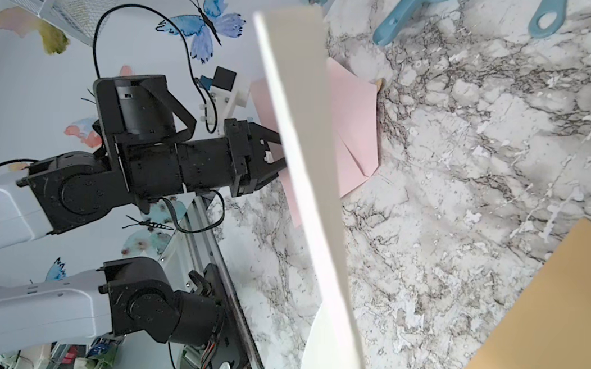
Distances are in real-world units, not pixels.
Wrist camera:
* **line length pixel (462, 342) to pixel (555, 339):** 6.7 centimeters.
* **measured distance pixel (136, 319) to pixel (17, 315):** 10.4 centimeters.
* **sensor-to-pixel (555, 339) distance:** 22.1 centimeters.
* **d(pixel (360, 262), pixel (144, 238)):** 55.3 centimeters.
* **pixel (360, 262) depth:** 38.5 centimeters.
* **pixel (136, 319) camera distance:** 45.2 centimeters.
